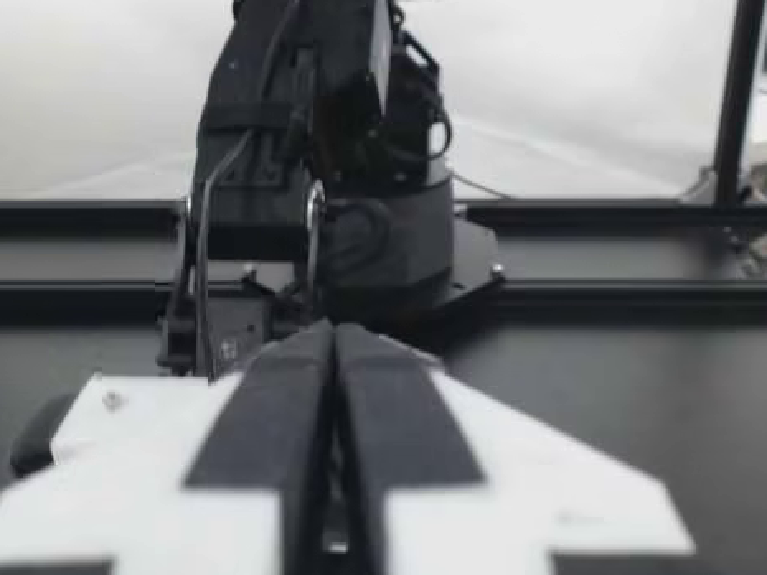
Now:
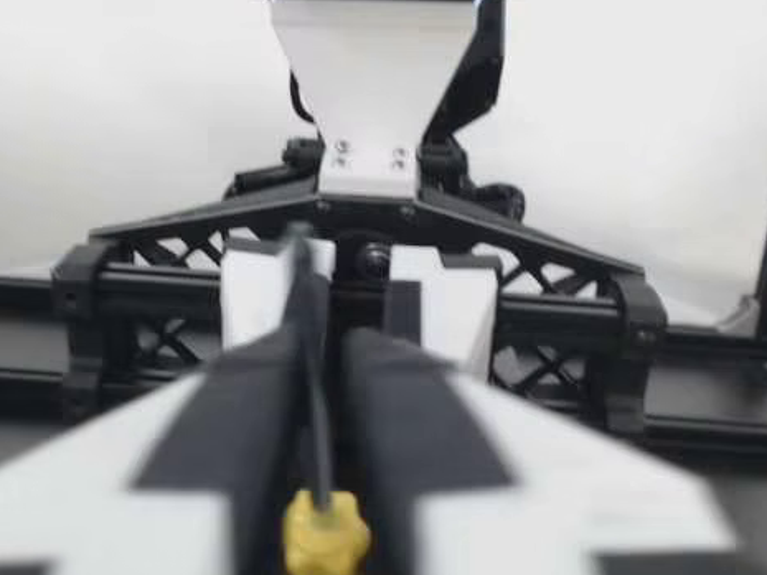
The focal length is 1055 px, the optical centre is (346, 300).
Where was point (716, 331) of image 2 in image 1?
[679, 202]
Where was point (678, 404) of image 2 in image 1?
[649, 268]
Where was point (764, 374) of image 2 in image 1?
[724, 237]
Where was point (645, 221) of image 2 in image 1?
[612, 105]
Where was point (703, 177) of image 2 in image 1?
[662, 60]
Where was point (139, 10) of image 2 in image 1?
out of view
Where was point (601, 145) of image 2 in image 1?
[566, 38]
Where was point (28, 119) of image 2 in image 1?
[39, 54]
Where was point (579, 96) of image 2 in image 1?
out of view
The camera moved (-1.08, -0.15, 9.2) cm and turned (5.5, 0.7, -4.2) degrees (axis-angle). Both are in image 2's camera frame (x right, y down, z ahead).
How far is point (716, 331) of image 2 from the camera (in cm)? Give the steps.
Same point in image 1: (679, 202)
Lens distortion: small
With the camera's turn undone = (679, 202) rotated by (-5.5, -0.7, 4.2) degrees = (666, 328)
Parallax in x = 666 - 716 = -50 px
Pixels from centre = 666 - 346 = 320 px
Depth = (focal length * move right - pixels from centre * move ahead) / parallax = (1055 * (-1.08) - 320 * 9.2) / (-50) = (-1139.4 - 2944) / (-50) = -4083.4 / (-50) = 81.7 cm
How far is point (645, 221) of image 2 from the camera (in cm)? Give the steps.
Same point in image 1: (612, 105)
Lens distortion: small
With the camera's turn undone = (612, 105) rotated by (-5.5, -0.7, 4.2) degrees = (605, 228)
Parallax in x = 605 - 645 = -40 px
Pixels from centre = 605 - 346 = 259 px
Depth = (focal length * move right - pixels from centre * move ahead) / parallax = (1055 * (-1.08) - 259 * 9.2) / (-40) = (-1139.4 - 2382.8) / (-40) = -3522.2 / (-40) = 88.1 cm
